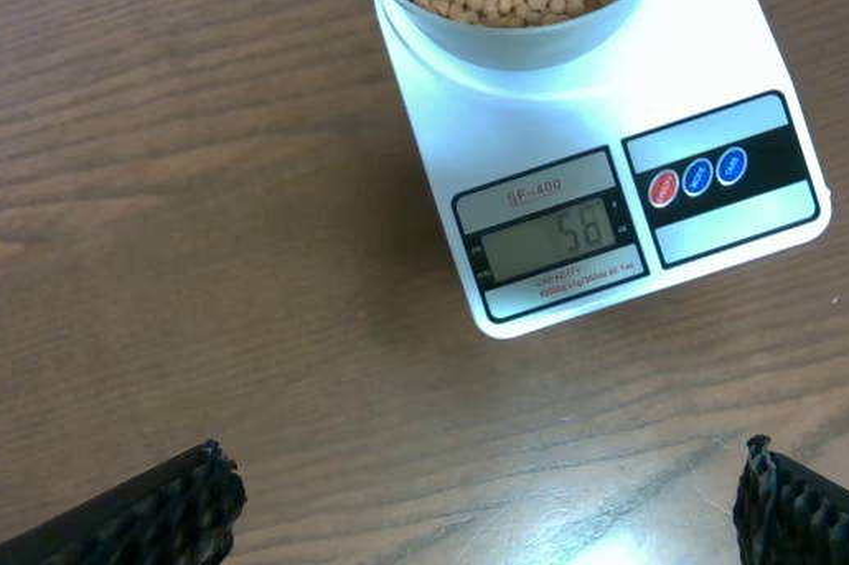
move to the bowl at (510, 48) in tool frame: right 0.3 inches, up 2.7 inches and forward 5.3 inches
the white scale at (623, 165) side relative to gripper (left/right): right
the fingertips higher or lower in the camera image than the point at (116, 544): higher
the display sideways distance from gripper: right 1.2 inches
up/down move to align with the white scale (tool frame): up 1.0 inches
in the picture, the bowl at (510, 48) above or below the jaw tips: above
